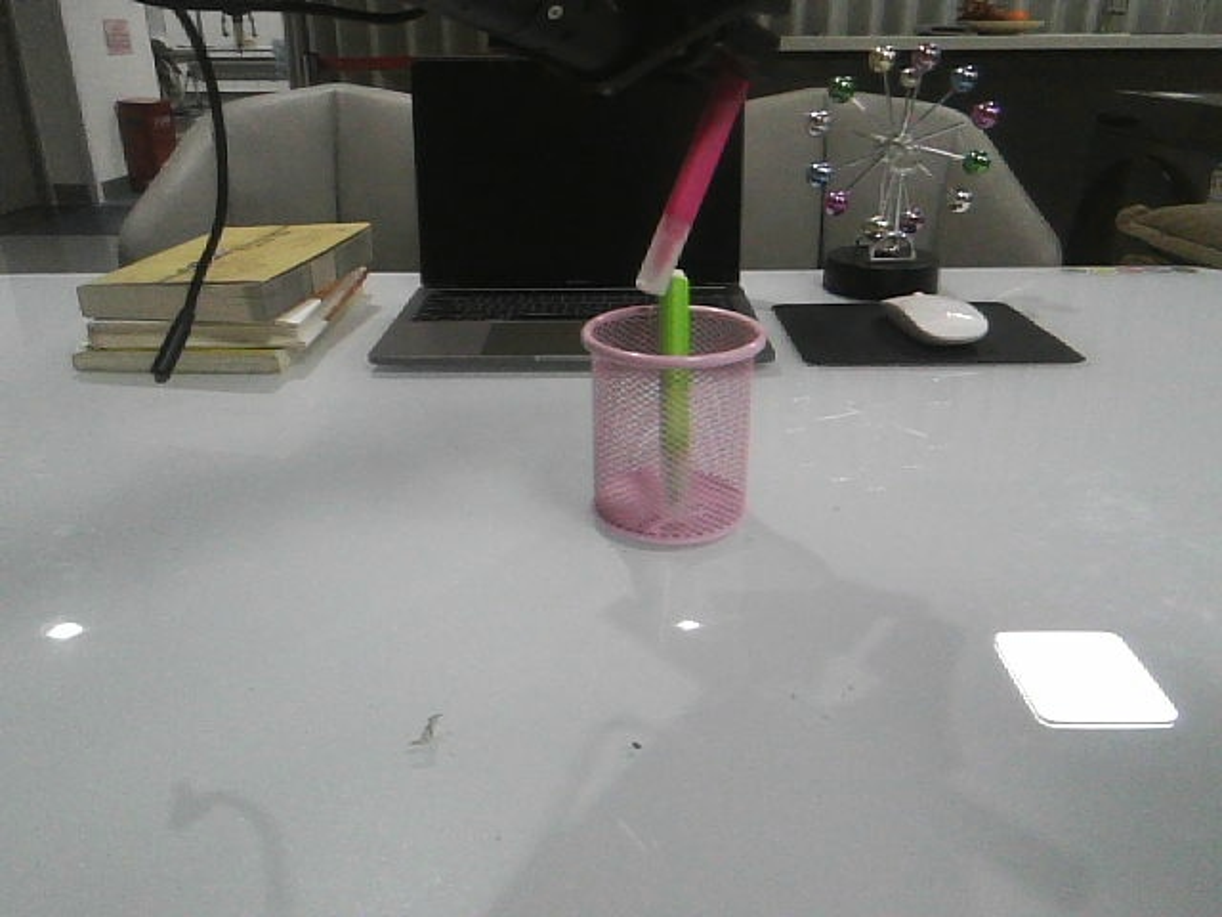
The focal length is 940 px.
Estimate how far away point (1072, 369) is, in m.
0.696
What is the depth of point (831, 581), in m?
0.437
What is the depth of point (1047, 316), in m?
0.832
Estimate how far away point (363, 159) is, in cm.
123.8
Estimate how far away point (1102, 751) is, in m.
0.334
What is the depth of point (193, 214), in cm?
115.6
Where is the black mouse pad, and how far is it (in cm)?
(905, 329), 73.8 cm
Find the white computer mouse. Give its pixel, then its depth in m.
(944, 319), 0.731 m
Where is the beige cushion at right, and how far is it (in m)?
(1194, 230), 1.562 m
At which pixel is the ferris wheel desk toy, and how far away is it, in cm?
(863, 167), 112.3 cm
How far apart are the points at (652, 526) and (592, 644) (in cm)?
8.2
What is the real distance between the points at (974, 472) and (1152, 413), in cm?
17.2
